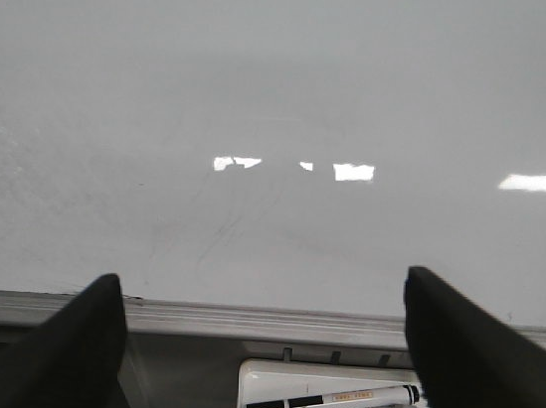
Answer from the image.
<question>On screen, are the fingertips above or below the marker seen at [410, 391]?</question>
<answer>In the image, the fingertips are above the marker seen at [410, 391].</answer>
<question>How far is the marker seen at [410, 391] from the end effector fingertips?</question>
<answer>Estimated at 13.7 in.</answer>
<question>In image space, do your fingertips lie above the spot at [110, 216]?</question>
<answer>No.</answer>
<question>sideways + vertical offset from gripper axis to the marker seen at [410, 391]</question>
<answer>The gripper should go 4.8 in to the right and 9.5 in down.</answer>
